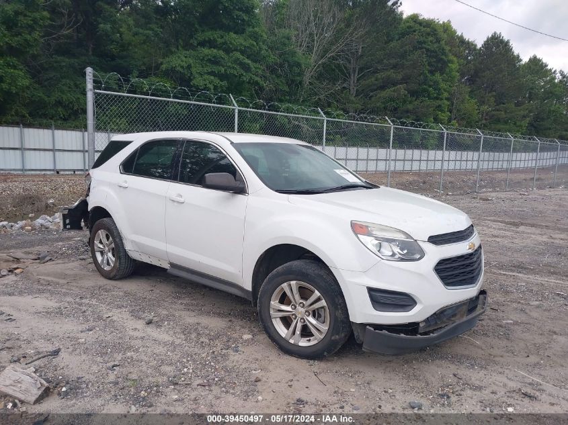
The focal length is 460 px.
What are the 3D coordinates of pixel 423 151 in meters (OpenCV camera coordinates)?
(5.61, -2.46, 18.34)

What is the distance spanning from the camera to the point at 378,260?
3297 millimetres

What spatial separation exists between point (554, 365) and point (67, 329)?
4.26m

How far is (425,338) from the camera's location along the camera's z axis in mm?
3309

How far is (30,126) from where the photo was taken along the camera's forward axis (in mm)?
21172

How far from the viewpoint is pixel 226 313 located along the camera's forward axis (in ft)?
15.5

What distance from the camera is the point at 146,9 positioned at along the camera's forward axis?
25.8m

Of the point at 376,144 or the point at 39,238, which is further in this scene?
the point at 376,144

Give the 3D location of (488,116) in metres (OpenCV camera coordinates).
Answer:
(22.33, -10.50, 49.75)

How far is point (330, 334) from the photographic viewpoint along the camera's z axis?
347 cm

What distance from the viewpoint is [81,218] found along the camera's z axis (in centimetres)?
627

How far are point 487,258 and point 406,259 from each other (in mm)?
4730

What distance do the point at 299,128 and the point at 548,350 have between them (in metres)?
9.97

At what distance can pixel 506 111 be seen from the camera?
166 feet

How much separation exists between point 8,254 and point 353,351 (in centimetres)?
541

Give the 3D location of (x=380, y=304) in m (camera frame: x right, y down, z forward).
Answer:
(0.70, 0.67, 3.30)

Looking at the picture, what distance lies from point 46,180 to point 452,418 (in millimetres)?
18516

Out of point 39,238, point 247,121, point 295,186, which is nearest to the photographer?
point 295,186

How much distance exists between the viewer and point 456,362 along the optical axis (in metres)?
3.76

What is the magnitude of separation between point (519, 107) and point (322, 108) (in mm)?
34054

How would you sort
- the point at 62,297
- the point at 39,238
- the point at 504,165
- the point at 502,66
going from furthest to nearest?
the point at 502,66 → the point at 504,165 → the point at 39,238 → the point at 62,297

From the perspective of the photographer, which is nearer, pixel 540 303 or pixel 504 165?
pixel 540 303

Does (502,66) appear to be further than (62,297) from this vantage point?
Yes
